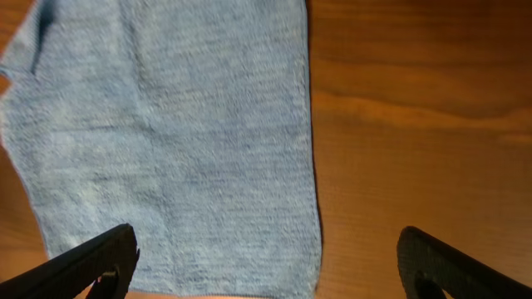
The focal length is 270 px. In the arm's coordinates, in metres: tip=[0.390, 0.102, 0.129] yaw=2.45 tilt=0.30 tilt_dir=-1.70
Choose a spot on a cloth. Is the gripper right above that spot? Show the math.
Cloth: pixel (155, 103)
Spot straight below the gripper: (291, 161)
Offset right in the image ≈ -0.122 m
Offset up in the image ≈ 0.047 m
Image right, in the arm's axes = (cos(yaw), sin(yaw)) = (cos(2.45), sin(2.45)) = (-0.770, 0.638)
Image up, in the arm's axes = (-sin(yaw), cos(yaw)) = (-0.638, -0.770)
Move = offset right * image right + offset up * image up = -0.122 * (-0.770, 0.638) + 0.047 * (-0.638, -0.770) = (0.064, -0.114) m
Goal = tip + move = (0.390, 0.102) + (0.064, -0.114) = (0.454, -0.012) m
Distance to move = sqrt(0.064^2 + (-0.114)^2) = 0.131 m
Lined up (within 0.02 m)? 0.131 >= 0.02, so no
